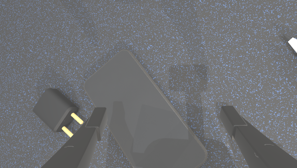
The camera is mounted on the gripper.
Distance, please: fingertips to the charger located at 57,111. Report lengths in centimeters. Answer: 12.8
